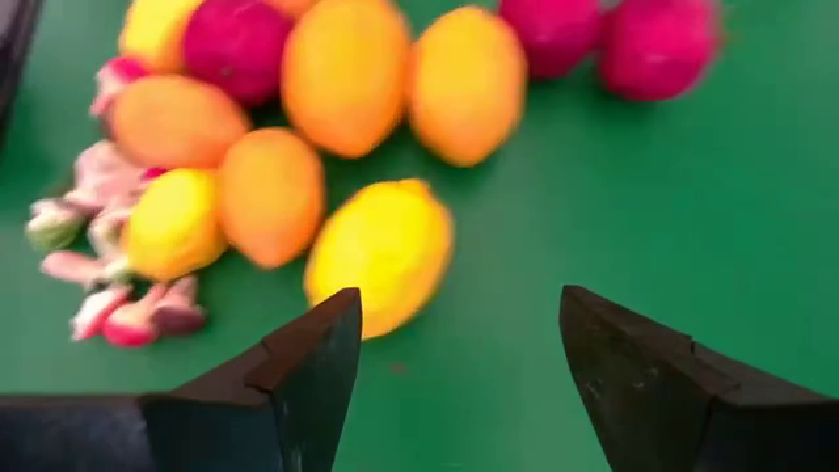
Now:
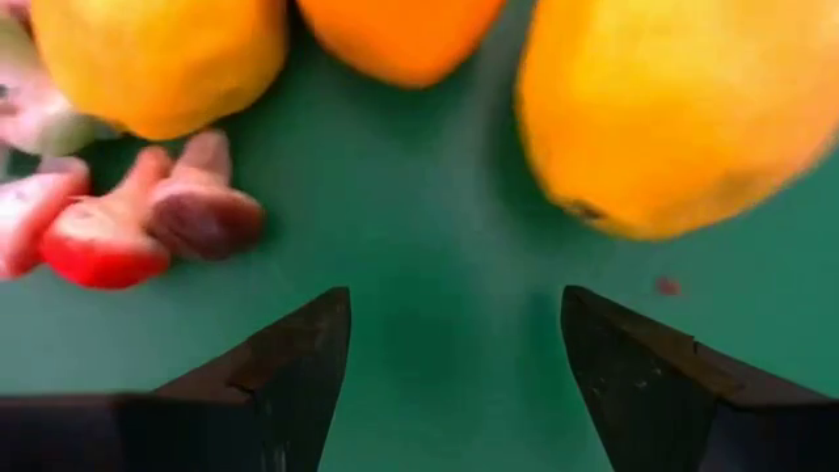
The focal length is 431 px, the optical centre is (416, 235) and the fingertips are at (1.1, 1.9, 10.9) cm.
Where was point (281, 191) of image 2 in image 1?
[219, 305]
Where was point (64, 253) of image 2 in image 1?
[112, 329]
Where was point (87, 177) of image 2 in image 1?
[127, 295]
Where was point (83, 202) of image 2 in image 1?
[125, 305]
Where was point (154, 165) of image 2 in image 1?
[159, 291]
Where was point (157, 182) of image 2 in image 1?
[159, 299]
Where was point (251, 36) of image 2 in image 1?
[208, 243]
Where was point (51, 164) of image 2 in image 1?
[113, 288]
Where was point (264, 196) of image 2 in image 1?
[210, 307]
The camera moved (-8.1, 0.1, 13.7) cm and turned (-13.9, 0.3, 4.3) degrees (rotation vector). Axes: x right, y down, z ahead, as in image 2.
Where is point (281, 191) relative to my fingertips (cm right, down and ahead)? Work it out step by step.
In image 1: (219, 305)
Lens distortion: small
With the camera's turn undone = (219, 305) rotated by (13.9, -0.3, -4.3) degrees = (221, 214)
Parallax in x = 221 - 281 = -60 px
Pixels from centre = 221 - 416 = -195 px
Depth = (focal length × move right - pixels from centre × move ahead) / parallax = (431 × (-8.1) - (-195) × 13.7) / (-60) = (-3491.1 - (-2671.5)) / (-60) = -819.6 / (-60) = 13.7 cm
Right of the camera = (x - centre x) × depth / focal length = (281 - 416) × 13.7 / 431 = -4.3 cm
Down from the camera = (y - centre y) × depth / focal length = (191 - 235) × 13.7 / 431 = -1.4 cm
From the fingertips = (right, down, depth) - fingertips = (-4.3, -1.4, 13.7) - (1.1, 1.9, 10.9) = (-5.4, -3.3, 2.8) cm
Between the fingers? no
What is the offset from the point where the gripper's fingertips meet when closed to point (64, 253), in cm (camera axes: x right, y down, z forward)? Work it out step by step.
In image 1: (112, 329)
Lens distortion: small
With the camera's turn undone = (112, 329) rotated by (13.9, -0.3, -4.3) degrees = (121, 245)
Parallax in x = 121 - 64 = 57 px
Pixels from centre = 121 - 416 = -295 px
Depth = (focal length × move right - pixels from centre × move ahead) / parallax = (431 × (-8.1) - (-295) × 13.7) / 57 = (-3491.1 - (-4041.5)) / 57 = 550.4 / 57 = 9.7 cm
Right of the camera = (x - centre x) × depth / focal length = (64 - 416) × 9.7 / 431 = -7.9 cm
Down from the camera = (y - centre y) × depth / focal length = (253 - 235) × 9.7 / 431 = 0.4 cm
From the fingertips = (right, down, depth) - fingertips = (-7.9, 0.4, 9.7) - (1.1, 1.9, 10.9) = (-9.0, -1.5, -1.2) cm
Between the fingers? no
